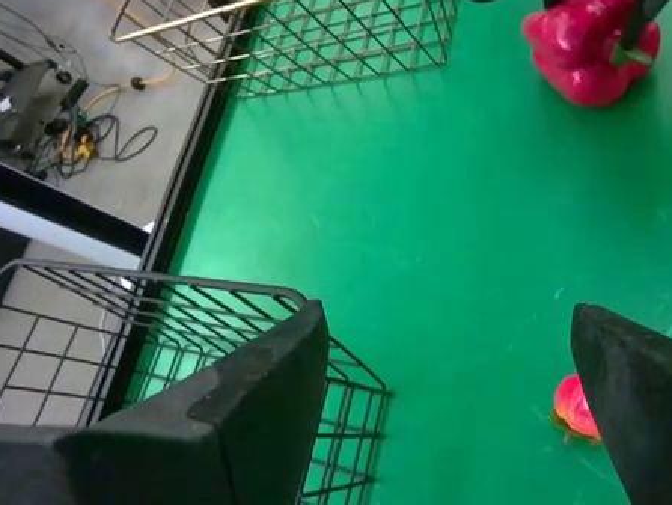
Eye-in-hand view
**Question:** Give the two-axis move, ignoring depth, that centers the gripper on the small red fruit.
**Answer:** right by 0.070 m, down by 0.102 m

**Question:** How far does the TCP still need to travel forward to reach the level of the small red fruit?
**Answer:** 0.098 m

